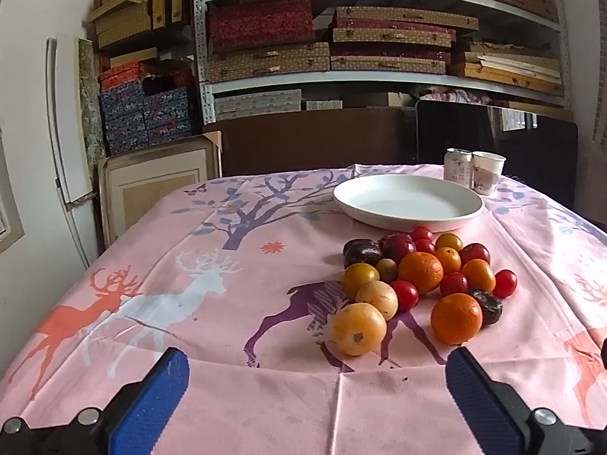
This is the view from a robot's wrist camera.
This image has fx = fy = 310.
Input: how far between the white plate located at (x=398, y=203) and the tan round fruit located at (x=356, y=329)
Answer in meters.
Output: 0.370
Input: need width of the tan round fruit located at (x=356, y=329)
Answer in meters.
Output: 0.044
